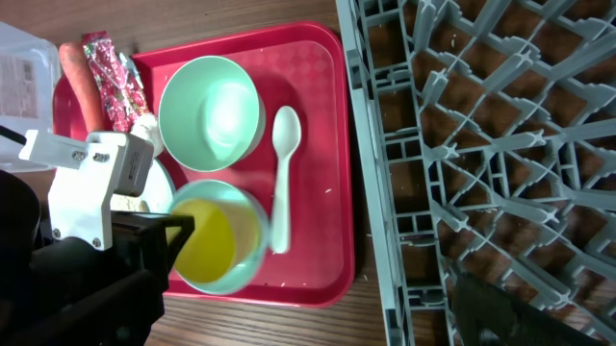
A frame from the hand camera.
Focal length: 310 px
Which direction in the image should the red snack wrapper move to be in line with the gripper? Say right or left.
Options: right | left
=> right
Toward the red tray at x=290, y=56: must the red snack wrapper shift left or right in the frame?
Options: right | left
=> right
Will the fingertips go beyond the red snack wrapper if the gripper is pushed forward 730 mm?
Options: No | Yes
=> Yes
